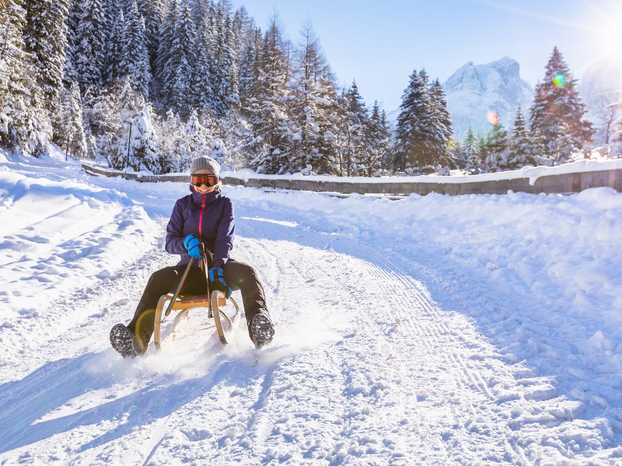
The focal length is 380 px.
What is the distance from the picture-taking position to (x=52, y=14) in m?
37.1

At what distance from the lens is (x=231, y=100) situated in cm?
5635

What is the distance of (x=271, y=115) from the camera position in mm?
22333

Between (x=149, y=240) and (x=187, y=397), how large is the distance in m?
5.29

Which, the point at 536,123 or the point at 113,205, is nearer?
the point at 113,205

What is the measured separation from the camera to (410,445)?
2.02 meters

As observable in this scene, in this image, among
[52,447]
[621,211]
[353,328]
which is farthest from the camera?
[621,211]

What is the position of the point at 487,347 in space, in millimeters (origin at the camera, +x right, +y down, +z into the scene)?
(1390, 903, 3045)

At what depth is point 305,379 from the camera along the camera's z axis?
271 cm

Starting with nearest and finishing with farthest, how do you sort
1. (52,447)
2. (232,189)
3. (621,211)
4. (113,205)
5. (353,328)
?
(52,447) → (353,328) → (621,211) → (113,205) → (232,189)

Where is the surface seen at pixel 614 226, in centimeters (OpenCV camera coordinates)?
(380, -8, 485)

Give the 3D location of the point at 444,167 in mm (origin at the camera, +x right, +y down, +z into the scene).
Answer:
(11315, -5572, 32687)

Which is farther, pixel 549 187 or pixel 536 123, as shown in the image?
pixel 536 123

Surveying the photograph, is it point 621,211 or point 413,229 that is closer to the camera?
point 621,211

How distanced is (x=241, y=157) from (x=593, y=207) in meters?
31.1

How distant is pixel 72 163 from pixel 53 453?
43042 millimetres

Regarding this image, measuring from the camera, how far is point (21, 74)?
29.1m

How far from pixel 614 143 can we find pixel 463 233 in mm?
17514

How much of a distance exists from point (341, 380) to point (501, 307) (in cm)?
209

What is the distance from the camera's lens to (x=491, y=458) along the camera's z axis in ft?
6.27

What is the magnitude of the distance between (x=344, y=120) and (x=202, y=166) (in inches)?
847

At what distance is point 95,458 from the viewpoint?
6.43 feet

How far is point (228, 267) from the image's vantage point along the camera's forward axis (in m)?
3.44
